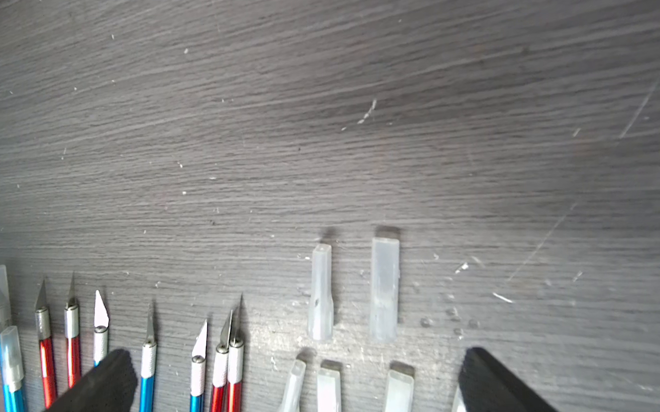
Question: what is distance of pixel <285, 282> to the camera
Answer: 180 millimeters

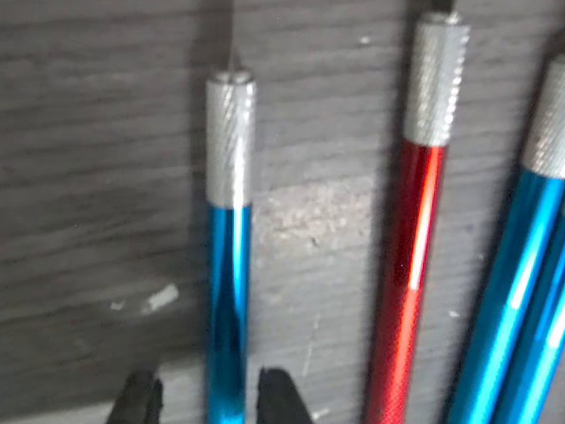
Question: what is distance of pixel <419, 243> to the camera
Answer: 102 millimeters

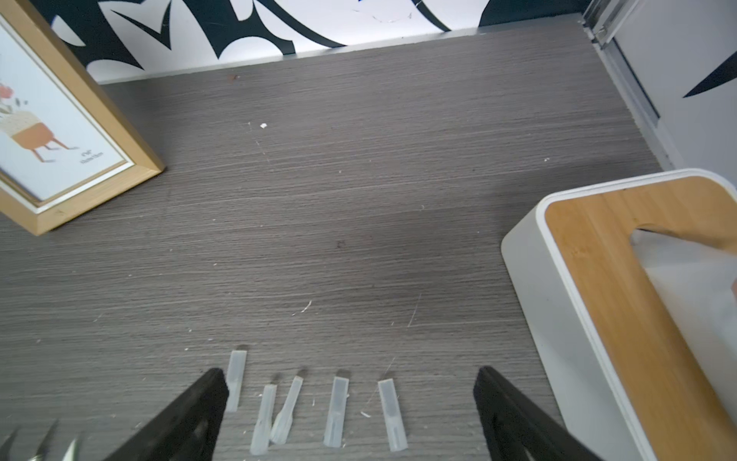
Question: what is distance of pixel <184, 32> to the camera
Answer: 363 millimeters

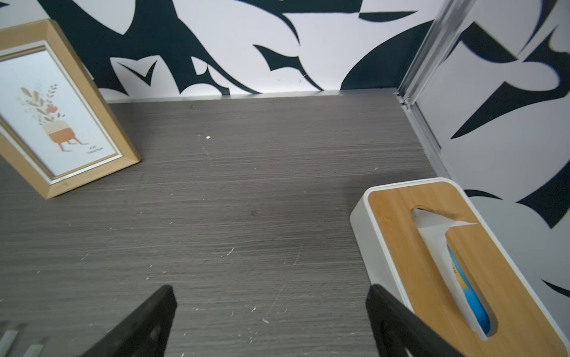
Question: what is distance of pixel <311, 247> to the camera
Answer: 271 millimeters

